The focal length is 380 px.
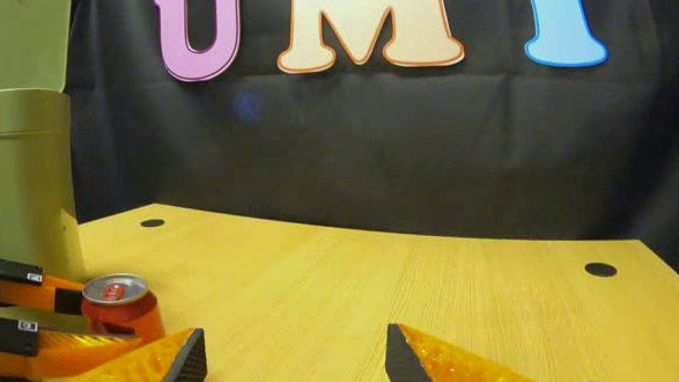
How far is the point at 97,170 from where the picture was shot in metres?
0.891

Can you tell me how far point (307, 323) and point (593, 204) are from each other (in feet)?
1.844

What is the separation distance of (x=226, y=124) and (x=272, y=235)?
0.305m

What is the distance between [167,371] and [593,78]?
28.43 inches

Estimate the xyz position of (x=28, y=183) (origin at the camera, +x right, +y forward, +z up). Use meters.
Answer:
(-0.272, 0.237, 0.002)

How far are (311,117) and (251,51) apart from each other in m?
0.216

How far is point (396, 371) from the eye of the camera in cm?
13.5

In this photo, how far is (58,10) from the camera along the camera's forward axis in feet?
1.078

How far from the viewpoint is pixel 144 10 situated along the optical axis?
778mm

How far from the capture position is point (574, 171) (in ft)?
1.854

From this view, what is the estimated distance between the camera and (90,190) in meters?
0.881

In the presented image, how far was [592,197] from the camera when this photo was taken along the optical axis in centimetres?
56.4

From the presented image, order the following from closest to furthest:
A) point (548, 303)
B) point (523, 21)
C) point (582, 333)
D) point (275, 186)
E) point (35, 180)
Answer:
point (35, 180) < point (582, 333) < point (548, 303) < point (523, 21) < point (275, 186)

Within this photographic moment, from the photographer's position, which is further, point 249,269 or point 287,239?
point 287,239

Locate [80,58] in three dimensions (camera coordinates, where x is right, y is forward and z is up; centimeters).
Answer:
(-74.4, 80.0, 43.2)

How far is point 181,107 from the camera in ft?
2.664

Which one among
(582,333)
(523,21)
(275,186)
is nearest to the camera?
(582,333)

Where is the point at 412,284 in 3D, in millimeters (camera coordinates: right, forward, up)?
(102, 484, -145)

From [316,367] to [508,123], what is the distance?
527mm

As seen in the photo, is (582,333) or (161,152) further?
(161,152)

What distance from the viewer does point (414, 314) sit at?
0.404 meters

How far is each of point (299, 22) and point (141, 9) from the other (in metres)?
0.504
